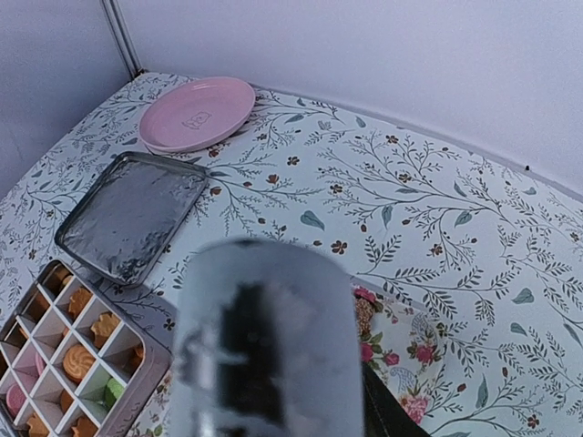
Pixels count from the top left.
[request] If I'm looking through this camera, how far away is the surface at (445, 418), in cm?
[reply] Around 20.9 cm
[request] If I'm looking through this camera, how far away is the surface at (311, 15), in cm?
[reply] Around 39.2 cm
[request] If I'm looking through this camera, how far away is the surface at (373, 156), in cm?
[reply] Around 40.0 cm
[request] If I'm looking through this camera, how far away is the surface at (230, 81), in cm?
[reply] Around 50.4 cm
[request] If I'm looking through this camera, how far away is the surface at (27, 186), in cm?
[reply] Around 44.3 cm
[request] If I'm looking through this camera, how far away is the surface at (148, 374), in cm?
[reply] Around 21.6 cm
